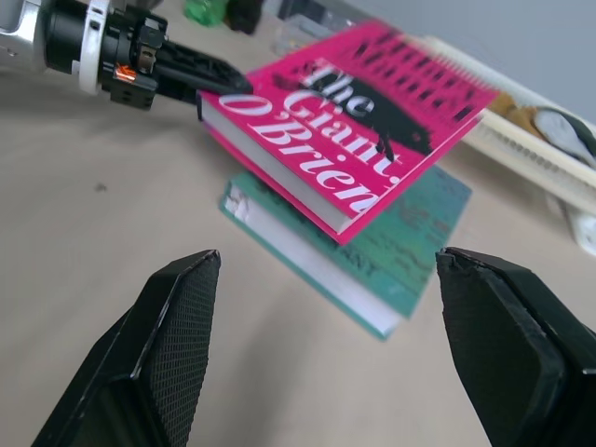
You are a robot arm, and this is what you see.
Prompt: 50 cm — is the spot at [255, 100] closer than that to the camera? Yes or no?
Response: yes

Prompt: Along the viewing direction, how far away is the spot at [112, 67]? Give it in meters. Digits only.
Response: 0.235

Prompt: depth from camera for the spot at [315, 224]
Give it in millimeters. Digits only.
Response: 272

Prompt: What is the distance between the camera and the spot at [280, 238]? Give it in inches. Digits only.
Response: 11.0

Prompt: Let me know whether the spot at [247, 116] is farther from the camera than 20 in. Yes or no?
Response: no

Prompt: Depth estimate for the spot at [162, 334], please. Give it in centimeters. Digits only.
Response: 6.6

